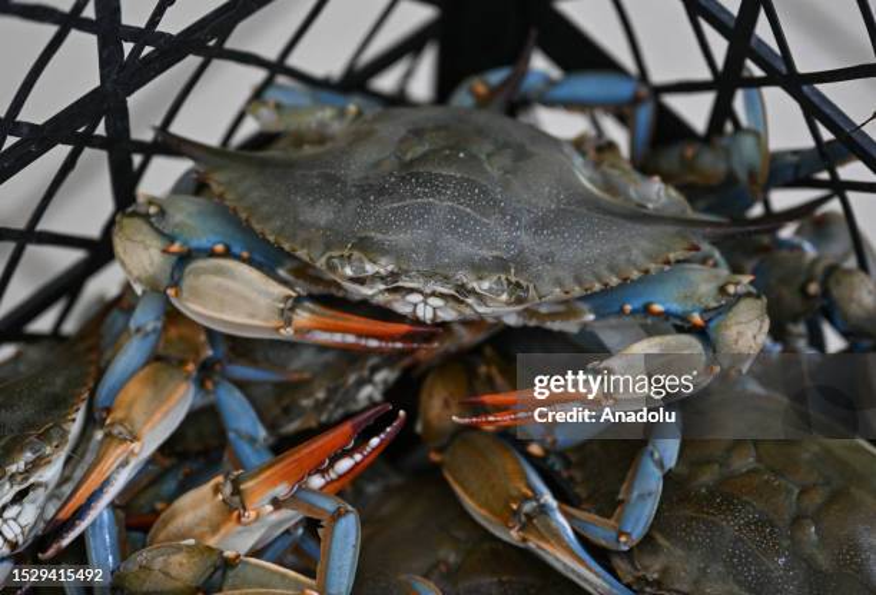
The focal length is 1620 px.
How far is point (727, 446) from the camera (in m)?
0.384
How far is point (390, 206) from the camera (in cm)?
37.1
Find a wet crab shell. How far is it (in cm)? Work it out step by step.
Position in the image: (443, 215)
Edge pixels: (172, 142), (692, 249)
Size in the image = √((692 − 172)² + (249 − 142)²) = 531 px
Actual size ≈ 12.3 cm
Distance = focal length × actual size ÷ size in the image = 1620 × 12.3 ÷ 531 = 37.5 cm
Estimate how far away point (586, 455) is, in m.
0.394
